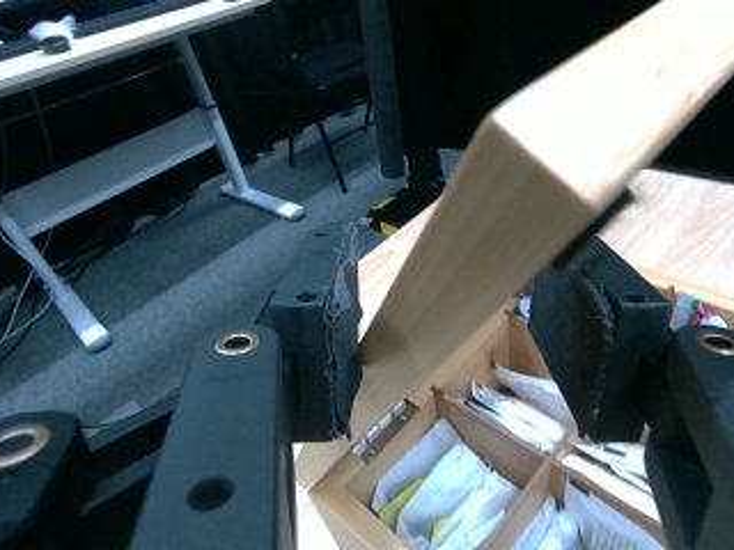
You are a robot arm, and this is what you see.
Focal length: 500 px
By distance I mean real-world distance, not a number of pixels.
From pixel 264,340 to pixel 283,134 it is 2.5m.
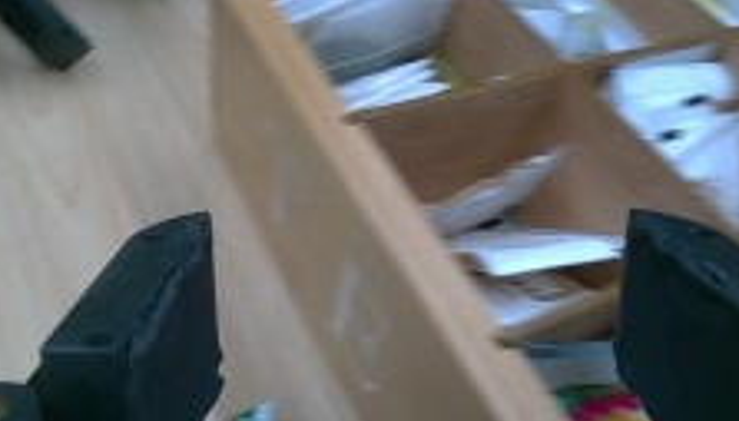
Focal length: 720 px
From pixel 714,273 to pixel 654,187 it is 0.1m.
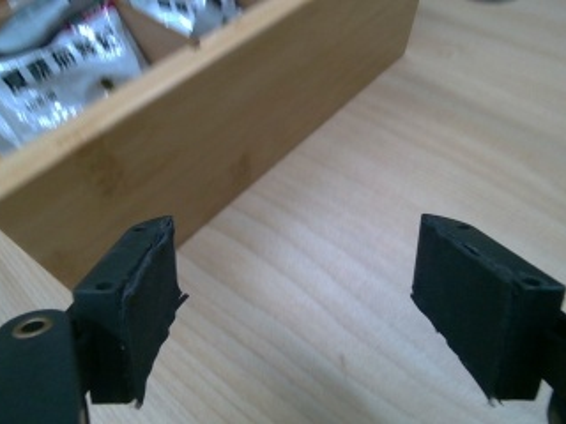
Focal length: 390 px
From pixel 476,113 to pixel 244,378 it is 0.2m.
